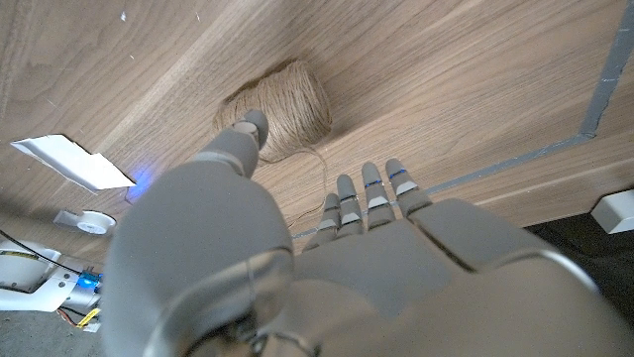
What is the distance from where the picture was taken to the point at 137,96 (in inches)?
9.40

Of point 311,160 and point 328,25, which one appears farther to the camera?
point 311,160

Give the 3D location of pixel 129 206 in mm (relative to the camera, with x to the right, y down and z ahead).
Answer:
(-332, 37, 400)

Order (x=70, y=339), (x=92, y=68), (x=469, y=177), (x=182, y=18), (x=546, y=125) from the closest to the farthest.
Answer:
(x=182, y=18) < (x=92, y=68) < (x=546, y=125) < (x=469, y=177) < (x=70, y=339)

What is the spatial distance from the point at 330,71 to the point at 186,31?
5.23 inches

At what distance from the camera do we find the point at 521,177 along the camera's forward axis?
1.167 feet

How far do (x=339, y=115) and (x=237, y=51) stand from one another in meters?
0.12

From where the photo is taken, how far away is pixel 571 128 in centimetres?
28.2

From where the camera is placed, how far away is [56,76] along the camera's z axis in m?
0.22

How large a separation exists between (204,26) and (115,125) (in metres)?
0.17

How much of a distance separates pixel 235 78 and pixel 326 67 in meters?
0.09

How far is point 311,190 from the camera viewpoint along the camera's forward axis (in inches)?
14.74

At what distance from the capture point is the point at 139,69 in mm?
217

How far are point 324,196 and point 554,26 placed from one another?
0.31 meters

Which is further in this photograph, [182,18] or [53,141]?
[53,141]

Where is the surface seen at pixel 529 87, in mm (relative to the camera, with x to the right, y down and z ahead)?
(235, -96, 239)

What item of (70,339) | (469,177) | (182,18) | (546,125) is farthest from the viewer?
(70,339)

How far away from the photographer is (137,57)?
0.21m

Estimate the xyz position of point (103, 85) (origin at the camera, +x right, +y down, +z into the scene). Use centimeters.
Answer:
(-21.7, -9.4, 22.9)

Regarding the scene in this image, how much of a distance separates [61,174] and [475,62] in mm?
554

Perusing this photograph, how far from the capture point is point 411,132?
0.28 m

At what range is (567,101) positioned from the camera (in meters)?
0.25

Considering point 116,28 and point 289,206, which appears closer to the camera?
point 116,28
